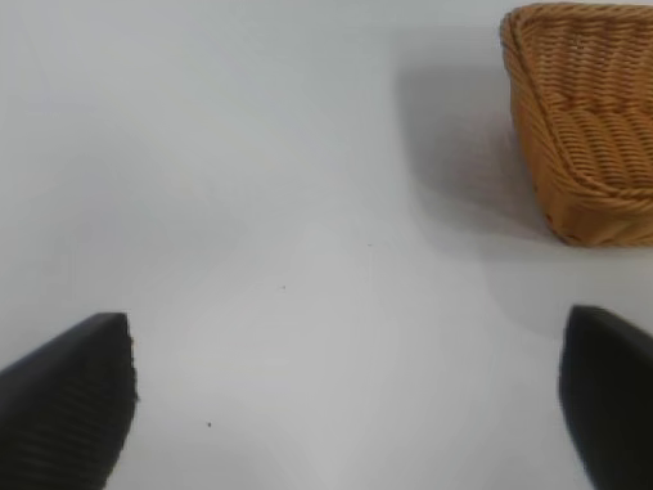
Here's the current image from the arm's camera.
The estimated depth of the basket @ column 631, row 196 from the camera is 0.382 metres.
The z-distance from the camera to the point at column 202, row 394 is 0.377 metres.
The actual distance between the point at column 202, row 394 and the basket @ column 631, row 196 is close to 0.271 metres.
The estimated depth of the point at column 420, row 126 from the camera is 0.528 metres.
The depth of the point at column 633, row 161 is 0.504 metres.
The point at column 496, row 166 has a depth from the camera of 0.505 metres.
